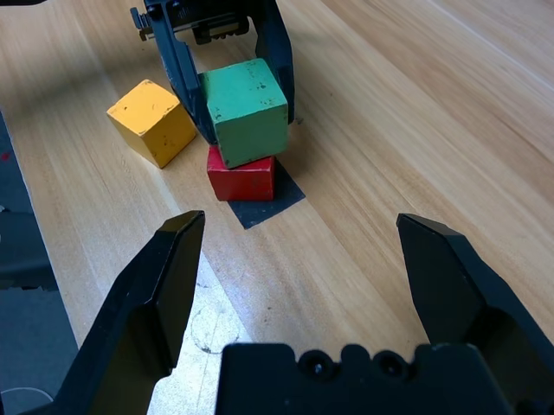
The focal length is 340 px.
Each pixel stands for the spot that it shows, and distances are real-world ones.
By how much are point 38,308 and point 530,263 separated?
3.909 ft

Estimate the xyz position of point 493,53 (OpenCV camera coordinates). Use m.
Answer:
(0.187, -0.131, 0.286)

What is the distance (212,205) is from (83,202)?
0.095m

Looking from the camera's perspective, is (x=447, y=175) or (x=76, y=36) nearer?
(x=447, y=175)

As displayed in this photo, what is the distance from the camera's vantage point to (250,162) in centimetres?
21.2

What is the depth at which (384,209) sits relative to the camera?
0.228 metres

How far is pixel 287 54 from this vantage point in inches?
7.79

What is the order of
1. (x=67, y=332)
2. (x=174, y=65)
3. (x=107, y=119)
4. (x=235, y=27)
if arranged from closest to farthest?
(x=174, y=65), (x=235, y=27), (x=107, y=119), (x=67, y=332)

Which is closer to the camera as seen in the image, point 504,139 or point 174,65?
point 174,65

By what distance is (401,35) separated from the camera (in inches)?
12.01

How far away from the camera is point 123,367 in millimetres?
70

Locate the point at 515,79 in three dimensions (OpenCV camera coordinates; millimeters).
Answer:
(195, -103, 271)

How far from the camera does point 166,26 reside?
0.186m

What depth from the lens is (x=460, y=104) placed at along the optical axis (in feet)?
0.867

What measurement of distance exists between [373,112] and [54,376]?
1060 mm

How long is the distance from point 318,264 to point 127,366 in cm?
15.4

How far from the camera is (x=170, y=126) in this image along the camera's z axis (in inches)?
9.39

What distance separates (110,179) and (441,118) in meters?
0.255

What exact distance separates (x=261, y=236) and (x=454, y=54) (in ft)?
0.755

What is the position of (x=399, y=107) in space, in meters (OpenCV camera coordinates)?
(0.100, -0.079, 0.268)

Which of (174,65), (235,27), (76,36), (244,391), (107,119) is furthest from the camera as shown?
(76,36)

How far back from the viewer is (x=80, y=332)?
20.3 centimetres

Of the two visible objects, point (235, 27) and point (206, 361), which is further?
point (235, 27)
